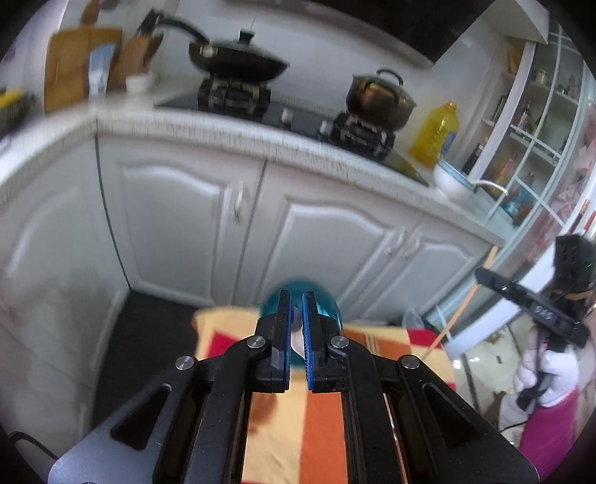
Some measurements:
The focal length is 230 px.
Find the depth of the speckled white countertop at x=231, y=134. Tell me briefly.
39.2 centimetres.
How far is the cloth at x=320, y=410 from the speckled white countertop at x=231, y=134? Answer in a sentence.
It's about 52.6 centimetres.
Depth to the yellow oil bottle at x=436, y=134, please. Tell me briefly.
Depth: 77.9 centimetres.
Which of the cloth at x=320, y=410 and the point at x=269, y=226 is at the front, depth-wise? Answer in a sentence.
It looks like the cloth at x=320, y=410 is nearer.
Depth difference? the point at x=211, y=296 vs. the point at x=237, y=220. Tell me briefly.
Looks like 23.2 centimetres.
